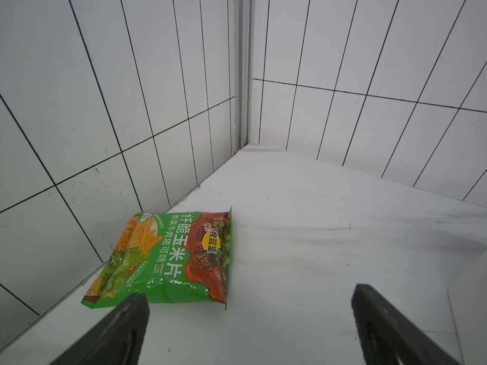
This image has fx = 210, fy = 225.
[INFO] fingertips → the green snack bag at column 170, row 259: 14.3 centimeters
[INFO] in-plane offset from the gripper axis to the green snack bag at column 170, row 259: left 7.2 centimeters / down 7.7 centimeters
